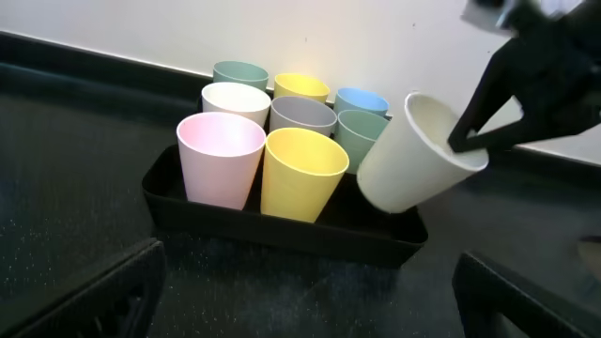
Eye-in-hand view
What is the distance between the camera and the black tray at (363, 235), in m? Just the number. 0.281
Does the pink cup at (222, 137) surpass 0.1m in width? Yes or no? No.
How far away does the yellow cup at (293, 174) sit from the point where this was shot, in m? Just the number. 0.262
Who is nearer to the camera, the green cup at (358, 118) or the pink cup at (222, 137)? pink cup
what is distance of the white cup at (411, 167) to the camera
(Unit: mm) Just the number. 253
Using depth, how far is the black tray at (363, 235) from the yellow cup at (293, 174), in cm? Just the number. 8.9
